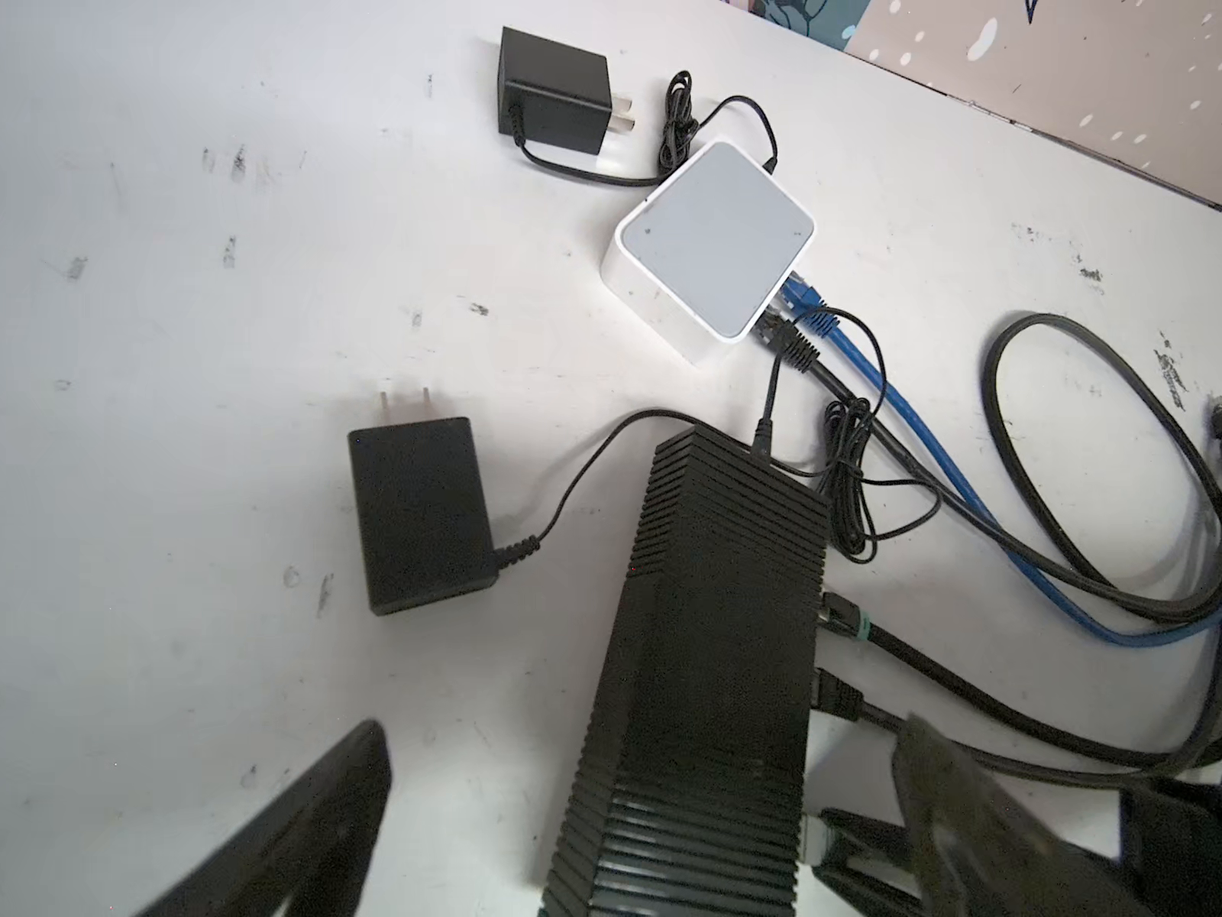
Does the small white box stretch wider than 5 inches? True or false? false
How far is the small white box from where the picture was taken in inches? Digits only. 9.0
